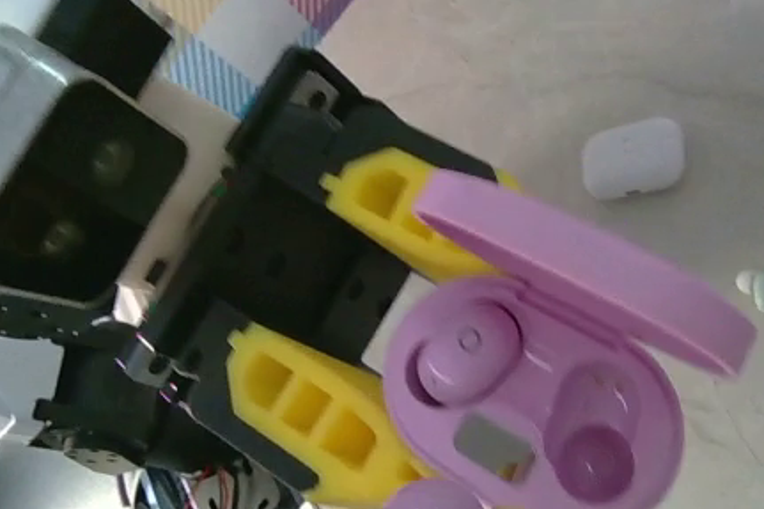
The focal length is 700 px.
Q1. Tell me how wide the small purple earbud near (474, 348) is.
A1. 0.6 inches

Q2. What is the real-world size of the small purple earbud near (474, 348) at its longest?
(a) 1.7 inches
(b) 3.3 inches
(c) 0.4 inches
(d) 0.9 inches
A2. (d)

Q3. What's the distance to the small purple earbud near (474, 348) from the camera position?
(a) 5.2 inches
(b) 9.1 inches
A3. (a)

